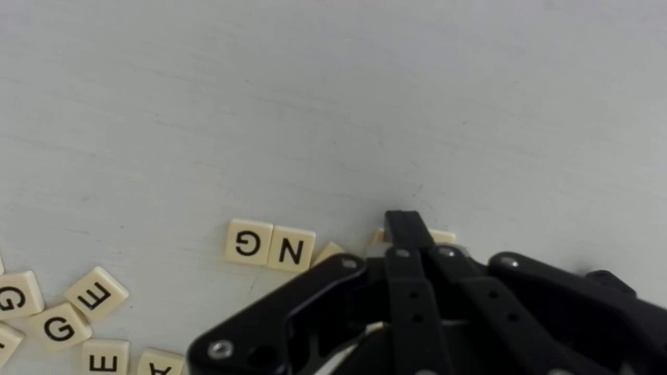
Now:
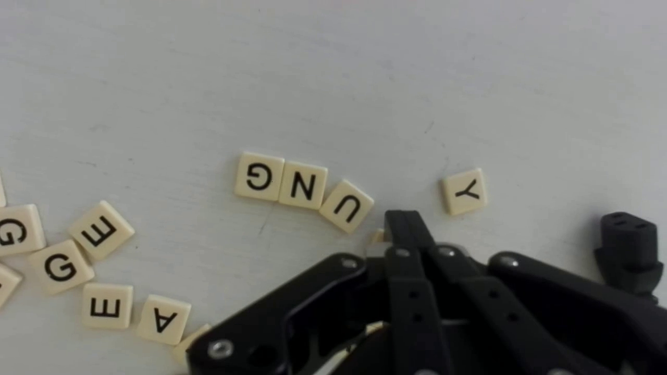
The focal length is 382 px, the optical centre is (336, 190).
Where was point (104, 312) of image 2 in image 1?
[102, 367]
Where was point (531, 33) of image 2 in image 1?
[523, 99]
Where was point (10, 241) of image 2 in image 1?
[10, 307]
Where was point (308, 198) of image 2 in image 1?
[296, 262]
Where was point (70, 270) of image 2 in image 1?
[68, 331]
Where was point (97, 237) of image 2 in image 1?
[92, 301]
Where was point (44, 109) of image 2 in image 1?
[35, 182]
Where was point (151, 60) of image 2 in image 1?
[139, 133]
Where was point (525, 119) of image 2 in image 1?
[512, 182]
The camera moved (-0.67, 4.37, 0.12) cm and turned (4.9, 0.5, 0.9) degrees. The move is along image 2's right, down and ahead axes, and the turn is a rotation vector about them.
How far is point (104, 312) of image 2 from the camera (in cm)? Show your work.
Match in image 1: (102, 367)
Lens distortion: small
Without the rotation = (102, 367) rotated by (-4.9, -0.5, -0.9) degrees = (90, 414)
Parallax in y = 414 - 312 = 102 px
Pixels from centre = 414 - 190 = 224 px
Depth = (focal length * move down - pixels from centre * move ahead) / parallax = (382 * 4.37 - 224 * 0.12) / 102 = (1669.34 - 26.88) / 102 = 1642.46 / 102 = 16.1 cm
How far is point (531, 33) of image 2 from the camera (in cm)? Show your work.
Match in image 1: (523, 99)
Lens distortion: small
Without the rotation = (523, 99) rotated by (-4.9, -0.5, -0.9) degrees = (515, 130)
Parallax in y = 130 - 33 = 97 px
Pixels from centre = 130 - 190 = -60 px
Depth = (focal length * move down - pixels from centre * move ahead) / parallax = (382 * 4.37 - (-60) * 0.12) / 97 = (1669.34 - (-7.2)) / 97 = 1676.54 / 97 = 17.3 cm
